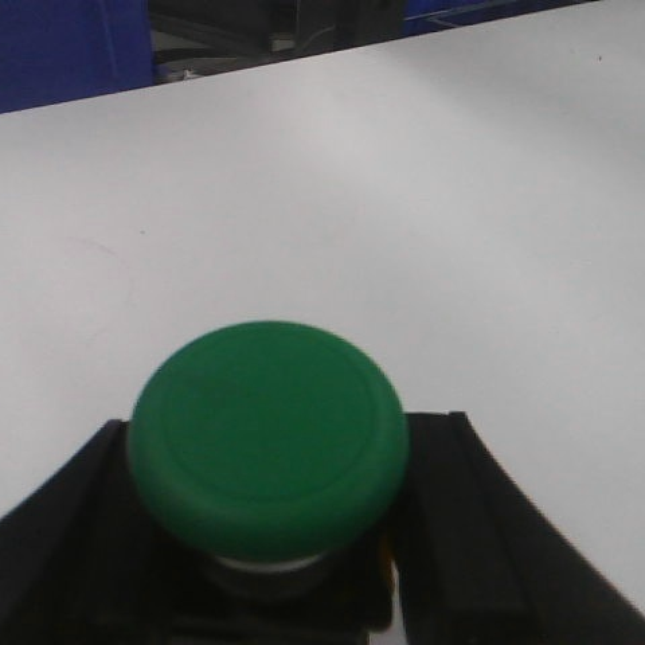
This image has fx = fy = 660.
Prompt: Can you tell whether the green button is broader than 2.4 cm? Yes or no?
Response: Yes.

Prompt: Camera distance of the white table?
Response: The camera is 25.8 cm from the white table.

